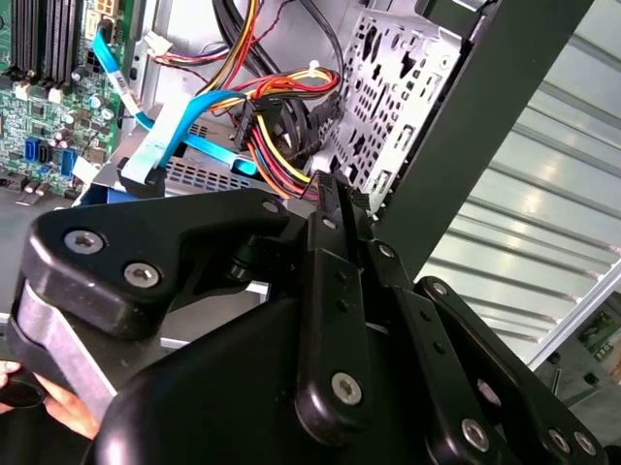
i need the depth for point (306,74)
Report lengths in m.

0.242m.

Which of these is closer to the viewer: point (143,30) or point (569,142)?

Point (143,30).

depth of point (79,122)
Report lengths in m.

0.291m.

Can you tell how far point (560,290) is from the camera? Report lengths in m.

0.494m.

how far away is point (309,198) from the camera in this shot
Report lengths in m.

0.146m.

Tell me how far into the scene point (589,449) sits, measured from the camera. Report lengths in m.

0.079m.

